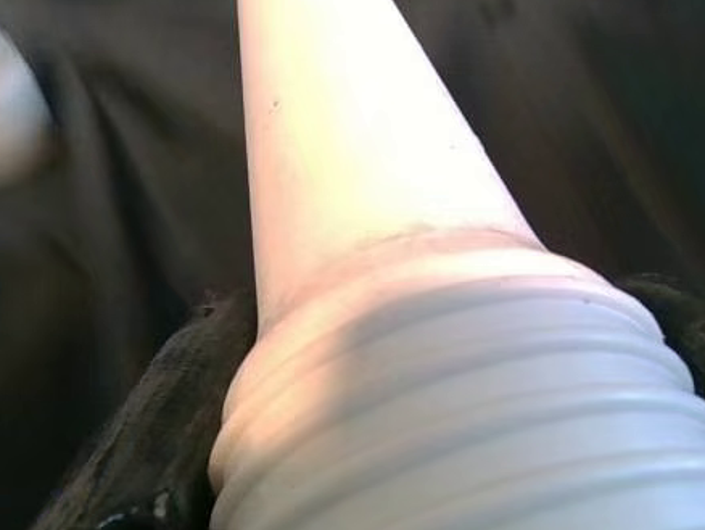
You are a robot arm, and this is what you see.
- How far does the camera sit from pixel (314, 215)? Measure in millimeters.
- 79 mm
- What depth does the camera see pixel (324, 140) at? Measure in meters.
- 0.086 m
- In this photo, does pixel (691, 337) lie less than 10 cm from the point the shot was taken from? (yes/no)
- Yes
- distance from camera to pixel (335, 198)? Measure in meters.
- 0.079 m
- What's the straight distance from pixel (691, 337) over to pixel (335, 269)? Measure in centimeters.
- 4.0 cm
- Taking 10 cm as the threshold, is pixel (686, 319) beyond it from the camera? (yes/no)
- No
